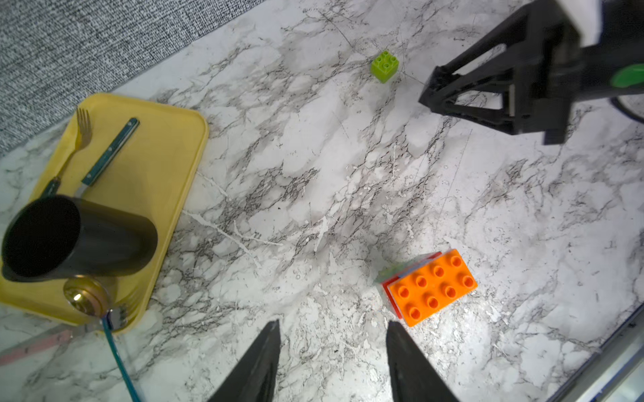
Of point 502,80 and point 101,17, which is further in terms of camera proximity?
point 101,17

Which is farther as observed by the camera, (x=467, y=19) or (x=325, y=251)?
(x=467, y=19)

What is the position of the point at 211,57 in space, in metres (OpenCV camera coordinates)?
(-0.194, -0.226, 0.369)

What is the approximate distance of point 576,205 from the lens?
310 mm

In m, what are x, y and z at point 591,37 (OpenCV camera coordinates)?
(0.160, -0.097, 0.137)

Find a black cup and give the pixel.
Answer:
(69,237)

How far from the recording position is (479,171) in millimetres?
323

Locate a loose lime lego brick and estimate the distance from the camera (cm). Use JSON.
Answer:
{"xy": [385, 66], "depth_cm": 33.9}

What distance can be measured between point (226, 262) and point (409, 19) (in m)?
0.464

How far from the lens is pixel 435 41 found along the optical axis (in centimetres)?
37.2

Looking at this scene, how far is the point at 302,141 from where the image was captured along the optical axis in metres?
0.334

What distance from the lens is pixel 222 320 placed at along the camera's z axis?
28.3cm

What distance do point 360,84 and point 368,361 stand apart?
365mm

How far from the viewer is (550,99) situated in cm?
16.4

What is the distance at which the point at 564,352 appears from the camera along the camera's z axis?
0.271m

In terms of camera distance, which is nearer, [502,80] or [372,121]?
[502,80]

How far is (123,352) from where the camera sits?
0.908 feet

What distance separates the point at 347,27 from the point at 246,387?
46.1 centimetres

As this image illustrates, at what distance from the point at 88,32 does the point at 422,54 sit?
0.522 meters

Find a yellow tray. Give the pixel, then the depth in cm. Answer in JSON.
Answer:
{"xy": [156, 146], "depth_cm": 33.0}
